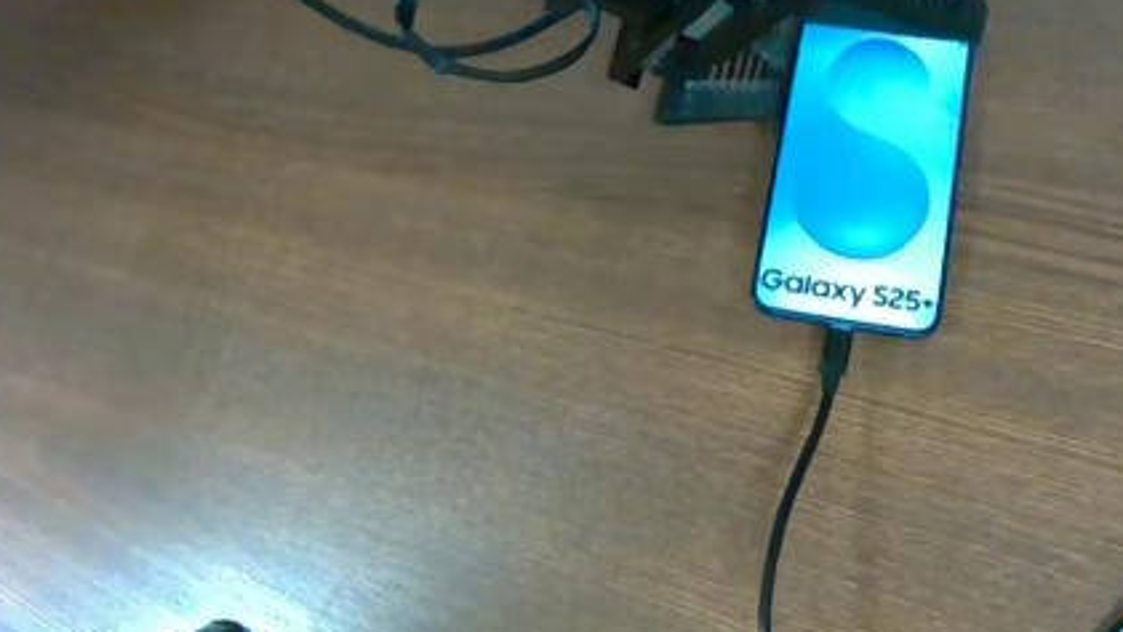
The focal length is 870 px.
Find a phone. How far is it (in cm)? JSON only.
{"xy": [854, 252], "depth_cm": 35.6}
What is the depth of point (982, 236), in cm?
35.4
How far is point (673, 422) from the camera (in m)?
0.372
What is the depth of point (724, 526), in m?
0.350
